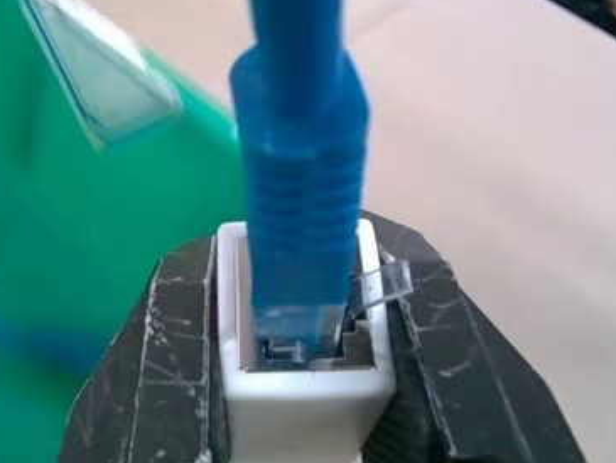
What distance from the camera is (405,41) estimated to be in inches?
17.38

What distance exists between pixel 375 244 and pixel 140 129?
0.13m

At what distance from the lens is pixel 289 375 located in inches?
2.75

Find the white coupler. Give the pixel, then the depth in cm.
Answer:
[302,399], 7.0 cm

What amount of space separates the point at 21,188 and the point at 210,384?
0.584 feet

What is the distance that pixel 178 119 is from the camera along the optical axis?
19.0cm

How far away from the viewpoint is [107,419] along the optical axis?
6.0 centimetres

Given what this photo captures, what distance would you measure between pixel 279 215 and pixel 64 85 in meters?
0.17

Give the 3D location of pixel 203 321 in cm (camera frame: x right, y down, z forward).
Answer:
(-1.1, 1.0, 7.1)

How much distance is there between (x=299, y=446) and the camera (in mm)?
77

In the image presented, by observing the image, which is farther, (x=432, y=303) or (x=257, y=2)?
(x=432, y=303)

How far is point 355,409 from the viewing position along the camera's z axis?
0.07 meters

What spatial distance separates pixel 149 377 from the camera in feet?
0.21

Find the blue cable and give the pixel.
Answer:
(292, 95)

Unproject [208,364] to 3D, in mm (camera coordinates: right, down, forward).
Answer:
(-10, 13, 66)

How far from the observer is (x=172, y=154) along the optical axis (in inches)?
7.68

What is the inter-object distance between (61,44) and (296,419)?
16.5 centimetres
